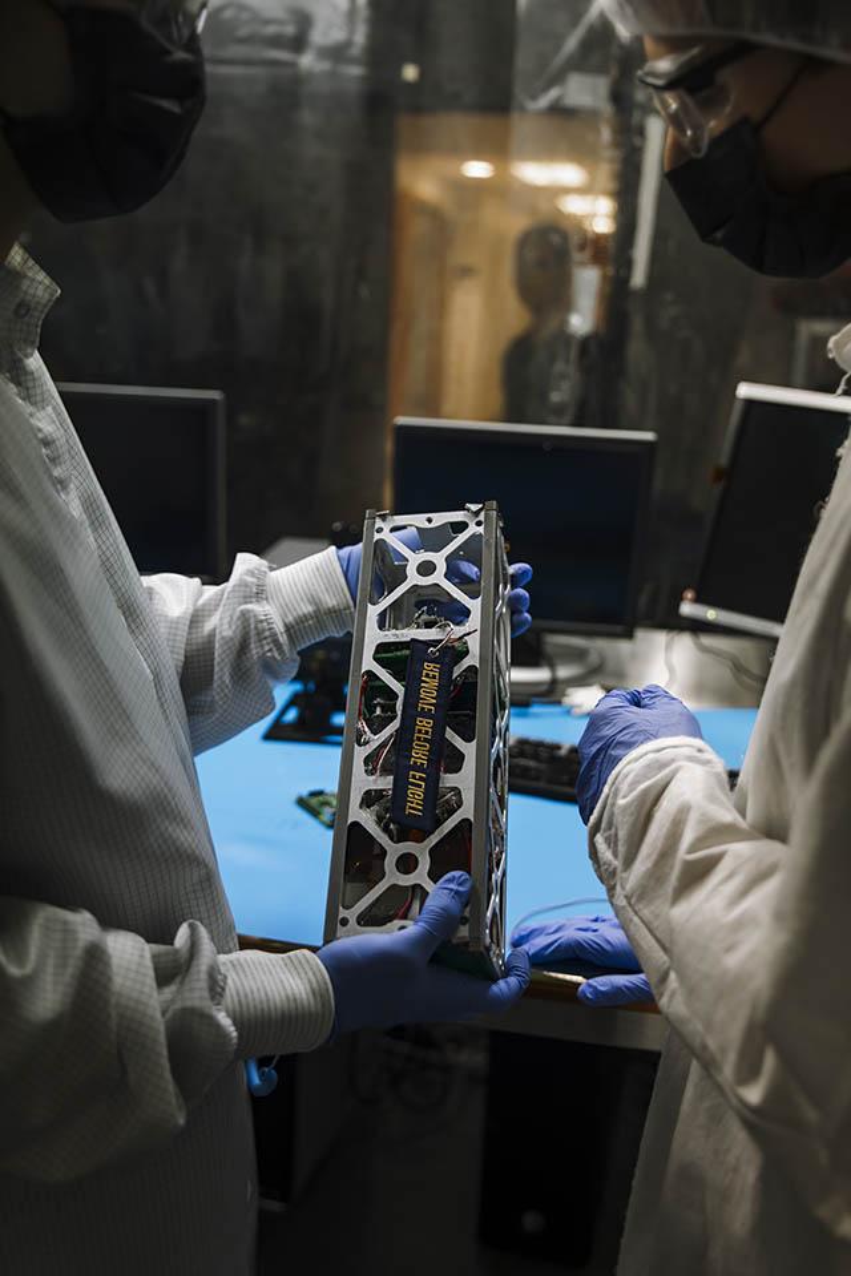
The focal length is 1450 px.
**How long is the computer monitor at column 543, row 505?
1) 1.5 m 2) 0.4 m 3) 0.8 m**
2) 0.4 m

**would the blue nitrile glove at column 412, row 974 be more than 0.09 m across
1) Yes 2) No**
1) Yes

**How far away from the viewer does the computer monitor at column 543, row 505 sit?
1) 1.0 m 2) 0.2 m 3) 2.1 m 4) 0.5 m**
3) 2.1 m

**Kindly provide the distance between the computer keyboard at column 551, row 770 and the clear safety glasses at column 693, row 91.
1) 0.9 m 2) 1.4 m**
1) 0.9 m

